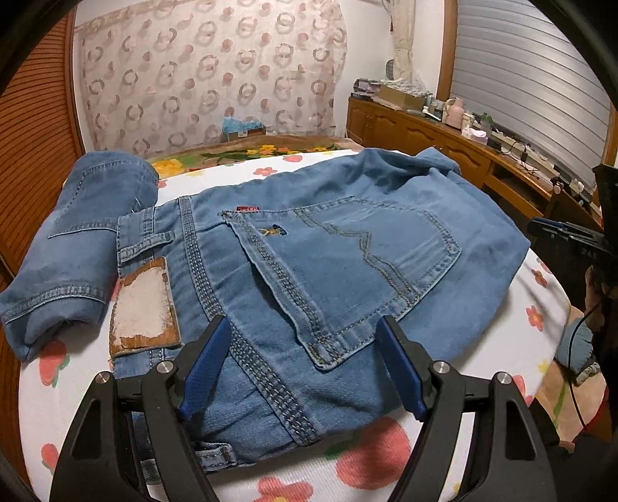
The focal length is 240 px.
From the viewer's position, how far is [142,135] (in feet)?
4.60

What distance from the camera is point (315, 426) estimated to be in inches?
3.34

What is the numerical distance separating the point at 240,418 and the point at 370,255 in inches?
5.15

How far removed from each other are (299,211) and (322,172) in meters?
0.09

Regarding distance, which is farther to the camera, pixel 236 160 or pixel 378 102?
pixel 378 102

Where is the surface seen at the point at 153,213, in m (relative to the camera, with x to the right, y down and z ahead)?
(-0.137, -0.044, 0.187)

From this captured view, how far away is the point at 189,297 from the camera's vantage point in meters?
0.14

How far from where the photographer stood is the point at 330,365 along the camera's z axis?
0.10m

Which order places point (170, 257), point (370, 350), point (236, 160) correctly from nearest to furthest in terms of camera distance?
point (370, 350) < point (170, 257) < point (236, 160)

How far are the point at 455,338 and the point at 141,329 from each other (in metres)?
0.20

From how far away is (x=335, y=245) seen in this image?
17.2 centimetres

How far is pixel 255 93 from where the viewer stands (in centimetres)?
156.9

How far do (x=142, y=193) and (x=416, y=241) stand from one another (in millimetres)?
302

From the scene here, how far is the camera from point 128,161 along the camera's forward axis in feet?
0.80

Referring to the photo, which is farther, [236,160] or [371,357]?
[236,160]

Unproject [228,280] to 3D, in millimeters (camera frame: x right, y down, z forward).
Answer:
(-46, 12, 145)

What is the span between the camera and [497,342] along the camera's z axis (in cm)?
15.4
